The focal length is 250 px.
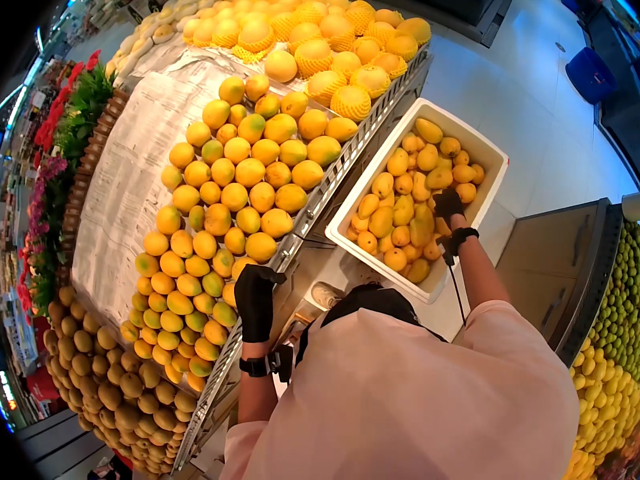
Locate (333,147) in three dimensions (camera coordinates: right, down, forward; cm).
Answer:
(2.7, -20.5, 52.2)

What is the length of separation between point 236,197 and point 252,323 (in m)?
0.287

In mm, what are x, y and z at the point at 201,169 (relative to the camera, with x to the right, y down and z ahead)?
(-290, -173, 538)

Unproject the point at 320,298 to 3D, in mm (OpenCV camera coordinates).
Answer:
(-2, 357, 1481)

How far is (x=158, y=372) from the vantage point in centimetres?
63.2

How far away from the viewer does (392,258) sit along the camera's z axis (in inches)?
28.77

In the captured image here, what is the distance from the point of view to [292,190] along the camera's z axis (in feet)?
1.796

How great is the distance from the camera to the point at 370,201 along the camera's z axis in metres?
0.738

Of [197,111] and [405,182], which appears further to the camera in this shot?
[405,182]

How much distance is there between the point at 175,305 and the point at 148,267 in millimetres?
131

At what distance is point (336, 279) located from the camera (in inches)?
60.03

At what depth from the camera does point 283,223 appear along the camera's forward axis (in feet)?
1.823

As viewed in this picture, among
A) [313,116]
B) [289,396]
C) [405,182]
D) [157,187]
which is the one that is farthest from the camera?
[405,182]

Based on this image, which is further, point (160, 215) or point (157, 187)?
point (157, 187)

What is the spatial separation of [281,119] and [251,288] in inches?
14.83

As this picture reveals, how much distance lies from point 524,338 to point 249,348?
425mm

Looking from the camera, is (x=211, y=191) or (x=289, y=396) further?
(x=211, y=191)

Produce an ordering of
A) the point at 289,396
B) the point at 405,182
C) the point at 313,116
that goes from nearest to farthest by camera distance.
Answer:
1. the point at 289,396
2. the point at 313,116
3. the point at 405,182

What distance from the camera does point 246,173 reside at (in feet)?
1.785

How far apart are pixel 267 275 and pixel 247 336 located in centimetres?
11.5

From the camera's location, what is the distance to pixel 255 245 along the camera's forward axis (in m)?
0.553

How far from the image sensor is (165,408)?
0.616 metres

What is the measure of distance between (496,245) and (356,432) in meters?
1.796
